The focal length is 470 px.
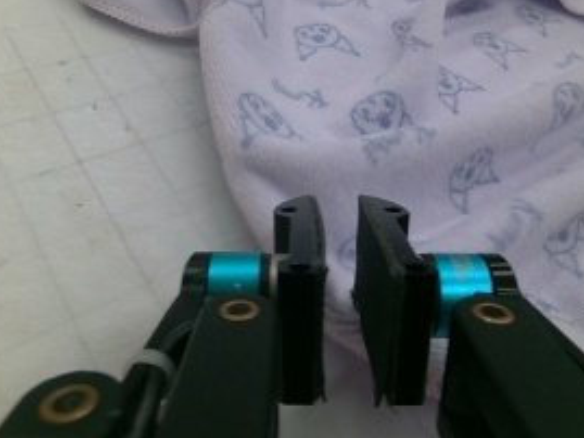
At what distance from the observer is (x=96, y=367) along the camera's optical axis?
110 millimetres

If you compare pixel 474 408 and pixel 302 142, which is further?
pixel 302 142

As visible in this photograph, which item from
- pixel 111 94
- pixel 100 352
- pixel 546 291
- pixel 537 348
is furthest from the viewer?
pixel 111 94

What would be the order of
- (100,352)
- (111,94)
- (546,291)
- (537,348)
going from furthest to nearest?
(111,94), (546,291), (100,352), (537,348)

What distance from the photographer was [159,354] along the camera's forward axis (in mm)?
65

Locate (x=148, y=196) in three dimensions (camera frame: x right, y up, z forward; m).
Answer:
(-0.043, 0.007, 0.142)

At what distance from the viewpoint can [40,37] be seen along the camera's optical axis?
173mm

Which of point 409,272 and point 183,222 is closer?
point 409,272

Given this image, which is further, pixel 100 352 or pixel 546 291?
pixel 546 291

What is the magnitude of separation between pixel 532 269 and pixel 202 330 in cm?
11.1

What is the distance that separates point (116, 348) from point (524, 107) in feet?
0.518

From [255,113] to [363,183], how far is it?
38 mm

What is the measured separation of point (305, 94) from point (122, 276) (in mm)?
88

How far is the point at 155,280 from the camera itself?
4.96 inches

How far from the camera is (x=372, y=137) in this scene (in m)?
0.142

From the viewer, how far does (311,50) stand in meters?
0.182

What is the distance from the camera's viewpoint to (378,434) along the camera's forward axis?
115mm

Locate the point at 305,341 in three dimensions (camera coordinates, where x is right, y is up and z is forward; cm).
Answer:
(0.2, -2.0, 7.7)

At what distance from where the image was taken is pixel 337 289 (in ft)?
0.334

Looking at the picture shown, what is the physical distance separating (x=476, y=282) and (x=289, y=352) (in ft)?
0.108

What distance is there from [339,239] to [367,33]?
0.112 meters

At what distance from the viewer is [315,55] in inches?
7.13

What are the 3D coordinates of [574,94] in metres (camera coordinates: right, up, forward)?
(0.112, 0.050, 0.186)
